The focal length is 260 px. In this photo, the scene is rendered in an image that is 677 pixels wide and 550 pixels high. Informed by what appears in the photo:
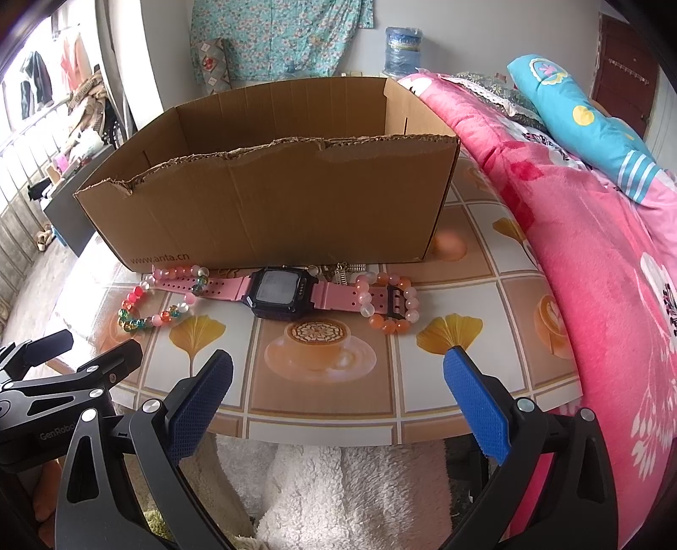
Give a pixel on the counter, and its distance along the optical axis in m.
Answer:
(478, 305), 0.181 m

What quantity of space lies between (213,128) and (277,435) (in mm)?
364

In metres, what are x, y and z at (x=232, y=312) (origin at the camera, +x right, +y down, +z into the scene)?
(-0.081, 0.026, 0.192)

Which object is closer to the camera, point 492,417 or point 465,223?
point 492,417

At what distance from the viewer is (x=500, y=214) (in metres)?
0.233

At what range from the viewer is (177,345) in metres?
0.174

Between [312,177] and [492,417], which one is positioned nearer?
[492,417]

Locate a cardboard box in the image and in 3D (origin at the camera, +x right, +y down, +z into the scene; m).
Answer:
[271,203], at (-0.038, -0.045, 0.149)

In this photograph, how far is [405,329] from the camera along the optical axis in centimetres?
17.7

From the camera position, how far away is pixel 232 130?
11.52 inches

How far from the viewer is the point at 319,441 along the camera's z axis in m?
0.136

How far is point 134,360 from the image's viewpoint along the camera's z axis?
0.118m

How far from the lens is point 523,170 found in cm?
26.2

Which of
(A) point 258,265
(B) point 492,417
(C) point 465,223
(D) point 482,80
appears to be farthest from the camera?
(D) point 482,80

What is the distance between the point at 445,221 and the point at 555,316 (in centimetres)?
14.2

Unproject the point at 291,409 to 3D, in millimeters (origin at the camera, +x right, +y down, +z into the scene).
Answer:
(-28, 82, 148)

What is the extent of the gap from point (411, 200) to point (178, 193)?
0.149 m

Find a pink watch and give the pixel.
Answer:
(282, 292)

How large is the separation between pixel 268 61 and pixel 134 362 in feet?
7.072

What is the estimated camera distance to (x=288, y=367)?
166 millimetres

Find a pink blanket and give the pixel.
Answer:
[593,254]
